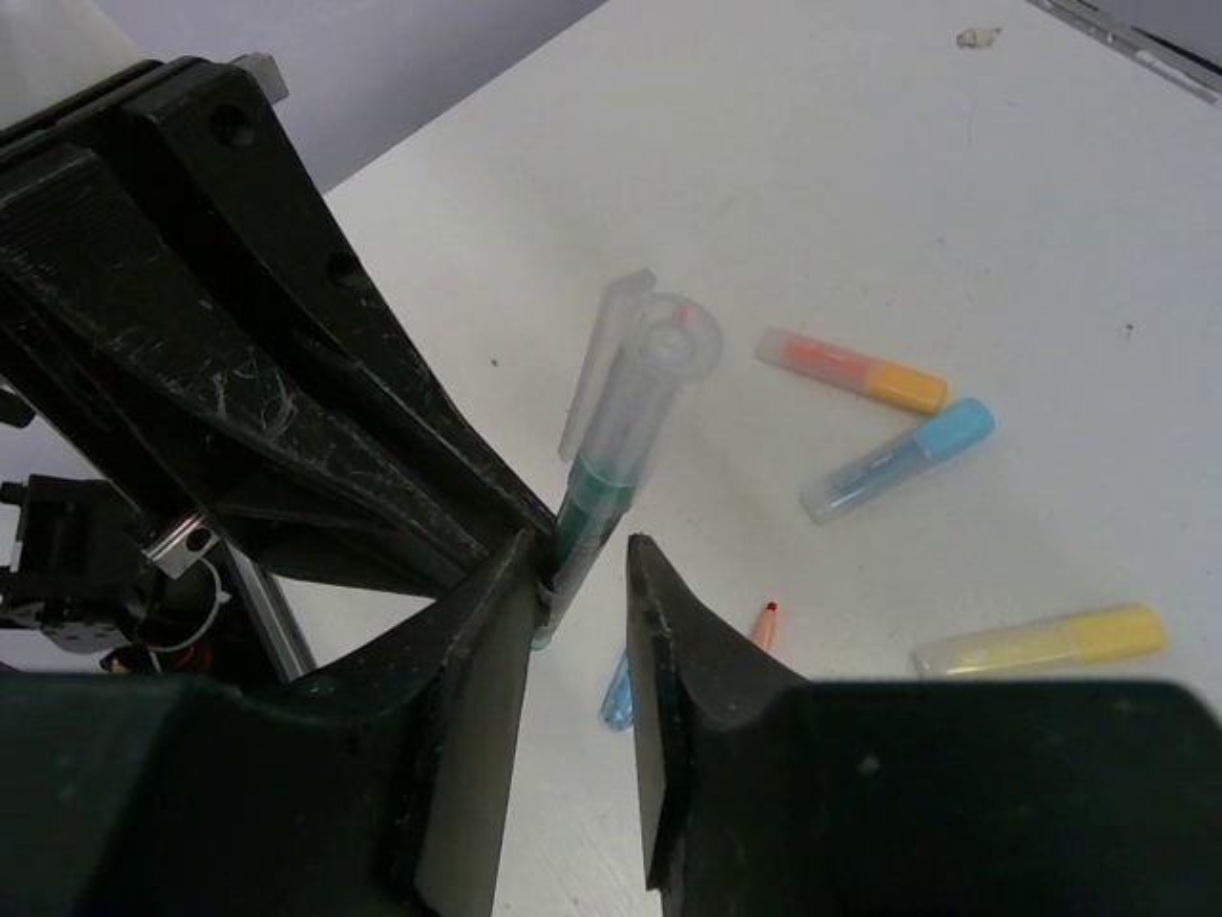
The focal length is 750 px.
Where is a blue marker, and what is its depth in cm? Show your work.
Location: (965, 421)
Edge pixels: (807, 512), (989, 410)
Apparent size = sqrt((989 - 807)^2 + (512 - 410)^2) = 209 px
Physical size ≈ 12.0 cm
Distance = focal length * physical size / apparent size = 750 * 12.0 / 209 = 43.1 cm
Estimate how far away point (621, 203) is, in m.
0.570
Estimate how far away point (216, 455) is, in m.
0.164
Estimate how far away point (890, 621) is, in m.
0.417
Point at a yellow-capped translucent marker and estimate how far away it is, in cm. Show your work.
Location: (850, 371)
Edge pixels: (758, 342), (944, 399)
Apparent size = sqrt((944 - 758)^2 + (399 - 342)^2) = 195 px
Physical size ≈ 12.1 cm
Distance = focal length * physical size / apparent size = 750 * 12.1 / 195 = 46.5 cm
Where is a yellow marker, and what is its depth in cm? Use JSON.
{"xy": [1127, 631], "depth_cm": 37.5}
